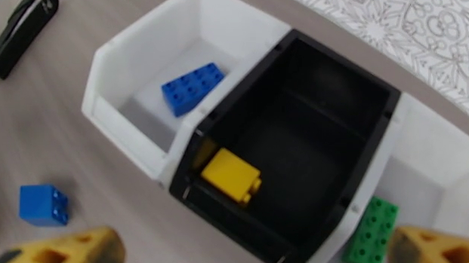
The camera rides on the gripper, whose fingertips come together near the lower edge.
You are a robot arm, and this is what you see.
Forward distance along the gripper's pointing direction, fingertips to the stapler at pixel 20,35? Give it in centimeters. 27.0 centimeters
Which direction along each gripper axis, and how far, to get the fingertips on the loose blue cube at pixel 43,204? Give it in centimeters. 18.9 centimeters left, 9.7 centimeters down and 8.4 centimeters forward
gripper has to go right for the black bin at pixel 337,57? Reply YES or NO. YES
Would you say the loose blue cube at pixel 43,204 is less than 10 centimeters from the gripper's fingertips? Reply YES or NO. NO
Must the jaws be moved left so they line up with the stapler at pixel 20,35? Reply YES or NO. YES
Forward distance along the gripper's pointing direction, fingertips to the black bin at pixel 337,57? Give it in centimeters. 20.6 centimeters
